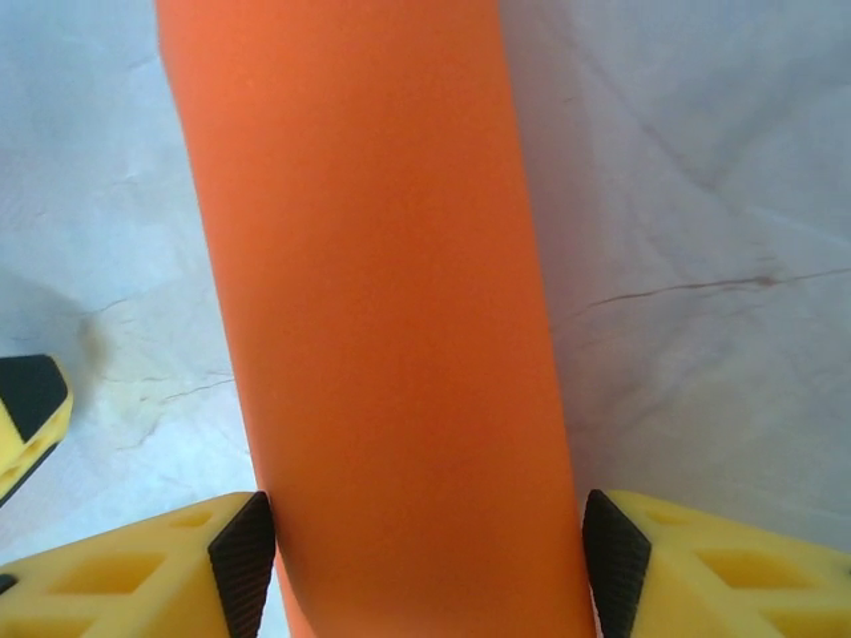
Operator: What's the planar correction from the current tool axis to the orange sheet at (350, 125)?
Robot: left 1.1 cm, up 6.5 cm
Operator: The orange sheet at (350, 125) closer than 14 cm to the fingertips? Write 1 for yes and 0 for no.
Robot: 1
